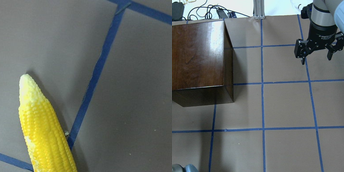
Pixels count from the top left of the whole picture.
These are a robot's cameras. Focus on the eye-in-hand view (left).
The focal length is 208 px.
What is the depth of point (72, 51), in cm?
26.6
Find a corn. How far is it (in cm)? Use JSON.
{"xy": [51, 150], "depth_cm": 24.2}
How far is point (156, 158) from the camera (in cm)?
29.4
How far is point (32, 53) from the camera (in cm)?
26.8
